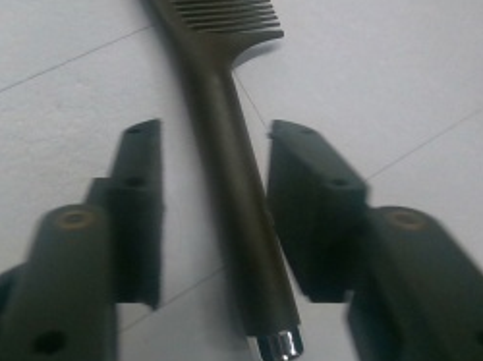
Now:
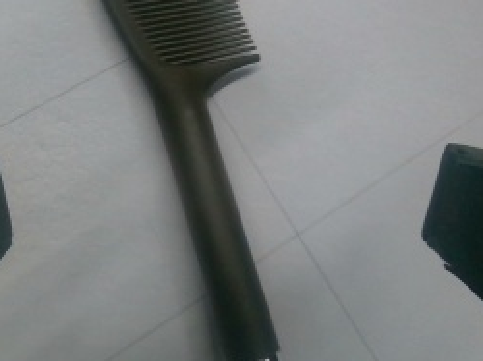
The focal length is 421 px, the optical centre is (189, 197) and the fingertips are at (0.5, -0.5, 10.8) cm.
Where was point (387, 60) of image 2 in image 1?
[401, 49]
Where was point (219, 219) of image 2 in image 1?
[242, 187]
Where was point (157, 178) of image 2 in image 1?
[177, 147]
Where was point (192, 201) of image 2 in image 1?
[215, 170]
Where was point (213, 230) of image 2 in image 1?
[236, 198]
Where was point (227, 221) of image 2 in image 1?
[250, 190]
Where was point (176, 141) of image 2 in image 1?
[200, 109]
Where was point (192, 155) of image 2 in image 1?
[216, 123]
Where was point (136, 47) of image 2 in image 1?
[162, 11]
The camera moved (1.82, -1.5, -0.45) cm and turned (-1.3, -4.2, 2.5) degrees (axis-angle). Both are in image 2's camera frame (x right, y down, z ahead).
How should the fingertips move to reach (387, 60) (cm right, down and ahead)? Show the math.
In image 1: (401, 49)
Lens distortion: small
With the camera's turn undone = (401, 49) rotated by (1.3, 4.2, -2.5) degrees = (436, 22)
Disparity in x = 436 − 387 = 49 px
Pixels from centre = 436 − 189 = 247 px
Depth = (focal length × move right − pixels from centre × move ahead) ÷ disparity = (421 × 1.82 − 247 × (-0.45)) ÷ 49 = (766.22 − (-111.15)) ÷ 49 = 877.37 ÷ 49 = 17.9 cm
Right of the camera = (x − centre x) × depth ÷ focal length = (387 − 189) × 17.9 ÷ 421 = 8.4 cm
Down from the camera = (y − centre y) × depth ÷ focal length = (60 − 197) × 17.9 ÷ 421 = -5.8 cm
From the fingertips = (right, down, depth) − fingertips = (8.4, -5.8, 17.9) − (0.5, -0.5, 10.8) = (7.9, -5.3, 7.1) cm
Would closing now pinch that exact spot? no
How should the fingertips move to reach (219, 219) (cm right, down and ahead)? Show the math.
In image 1: (242, 187)
Lens distortion: small
With the camera's turn undone = (242, 187) rotated by (1.3, 4.2, -2.5) degrees = (273, 174)
Disparity in x = 273 − 219 = 54 px
Pixels from centre = 273 − 189 = 84 px
Depth = (focal length × move right − pixels from centre × move ahead) ÷ disparity = (421 × 1.82 − 84 × (-0.45)) ÷ 54 = (766.22 − (-37.8)) ÷ 54 = 804.02 ÷ 54 = 14.9 cm
Right of the camera = (x − centre x) × depth ÷ focal length = (219 − 189) × 14.9 ÷ 421 = 1.1 cm
Down from the camera = (y − centre y) × depth ÷ focal length = (219 − 197) × 14.9 ÷ 421 = 0.8 cm
From the fingertips = (right, down, depth) − fingertips = (1.1, 0.8, 14.9) − (0.5, -0.5, 10.8) = (0.6, 1.3, 4.1) cm
Would closing now pinch that exact spot? no
